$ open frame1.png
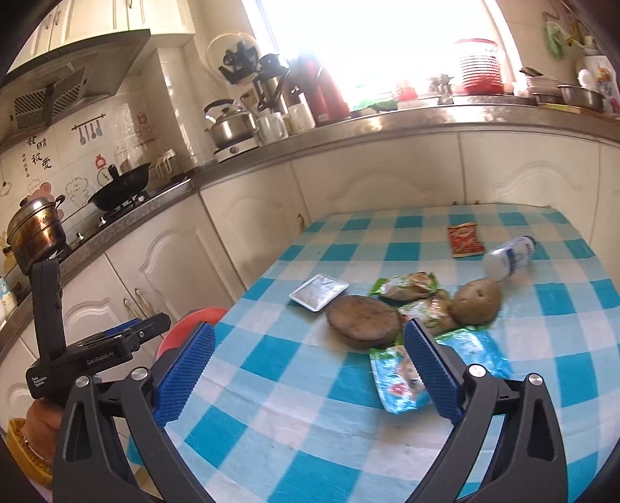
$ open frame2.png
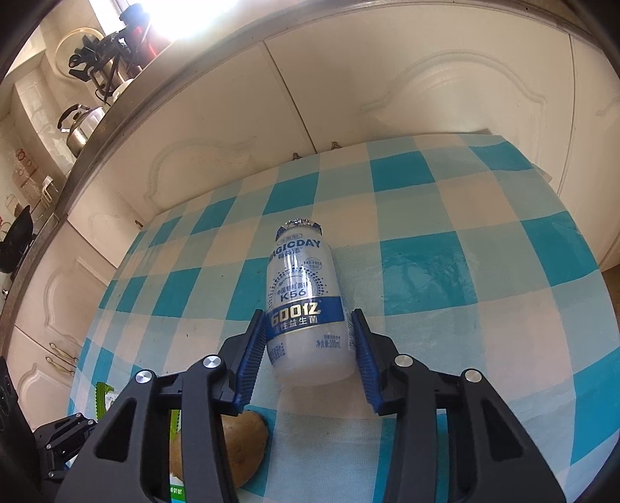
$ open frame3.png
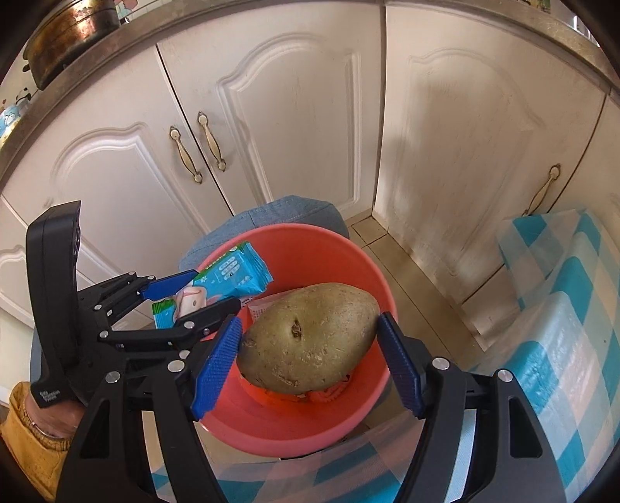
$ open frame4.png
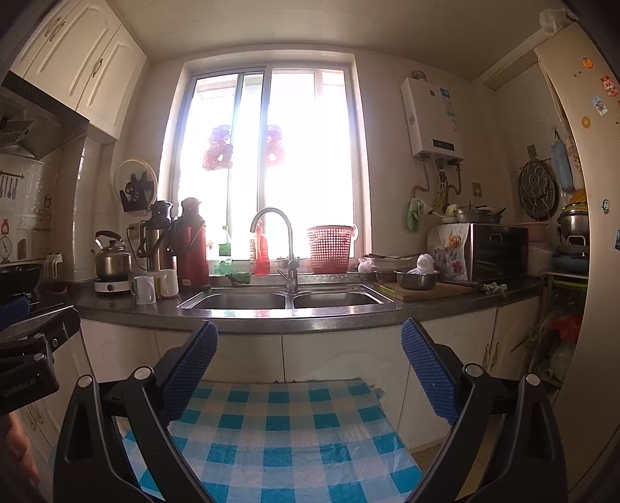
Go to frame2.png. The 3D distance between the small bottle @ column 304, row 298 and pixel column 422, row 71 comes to 25.9 cm.
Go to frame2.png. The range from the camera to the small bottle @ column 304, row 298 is 10.4 cm.
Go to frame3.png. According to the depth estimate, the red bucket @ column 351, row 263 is 23.6 cm from the camera.
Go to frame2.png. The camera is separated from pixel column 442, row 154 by 19.8 cm.
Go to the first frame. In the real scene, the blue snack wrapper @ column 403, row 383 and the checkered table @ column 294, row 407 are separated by 9.9 cm, point to point.
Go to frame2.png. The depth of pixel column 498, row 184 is 15.0 cm.
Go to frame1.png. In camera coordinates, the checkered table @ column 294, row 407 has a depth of 18.8 cm.
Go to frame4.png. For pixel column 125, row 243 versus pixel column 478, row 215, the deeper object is pixel column 125, row 243.
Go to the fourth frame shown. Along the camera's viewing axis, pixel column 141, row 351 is 59.1 cm out.
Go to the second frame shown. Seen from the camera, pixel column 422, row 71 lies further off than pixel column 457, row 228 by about 3.3 cm.
